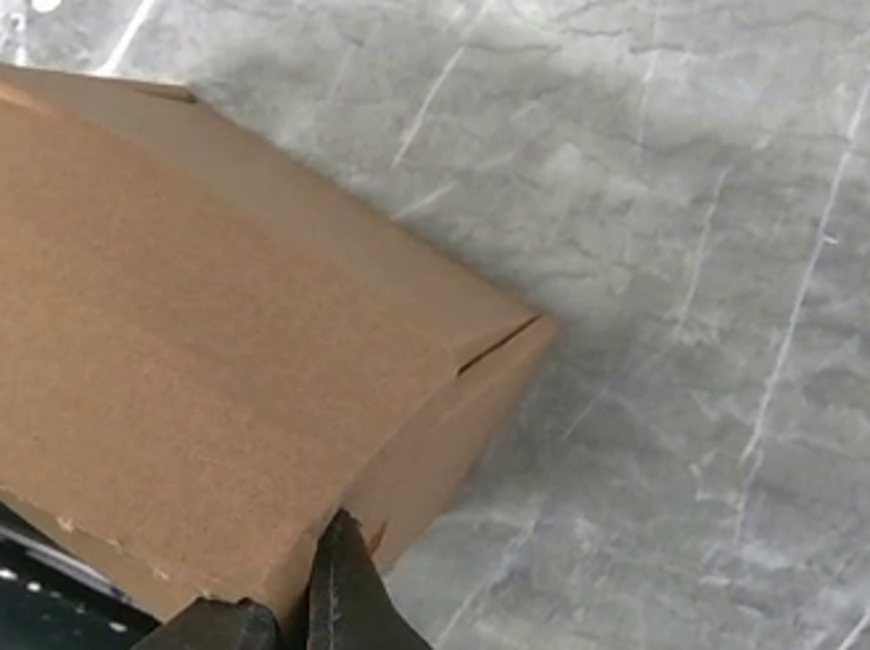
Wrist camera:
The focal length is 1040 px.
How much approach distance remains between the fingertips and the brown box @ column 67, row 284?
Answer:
1.1 inches
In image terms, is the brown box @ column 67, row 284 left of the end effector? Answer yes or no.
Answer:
yes
